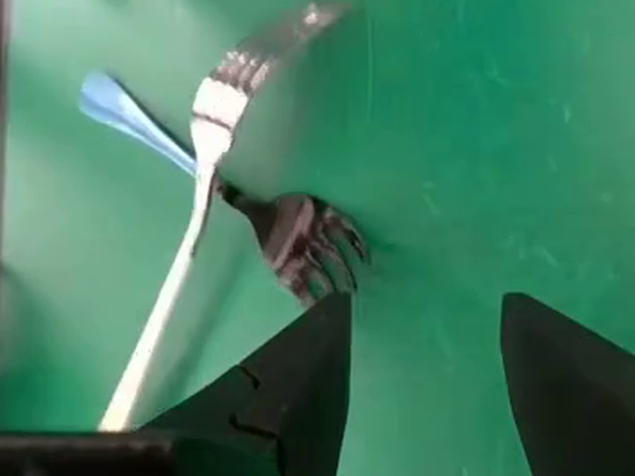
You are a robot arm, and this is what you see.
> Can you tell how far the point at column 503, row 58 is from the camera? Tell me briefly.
It's 5.7 inches away.
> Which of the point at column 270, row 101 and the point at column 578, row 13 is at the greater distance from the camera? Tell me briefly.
The point at column 270, row 101.
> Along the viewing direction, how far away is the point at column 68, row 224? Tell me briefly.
Close to 10.7 inches.
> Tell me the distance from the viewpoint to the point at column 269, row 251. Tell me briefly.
Around 6.9 inches.
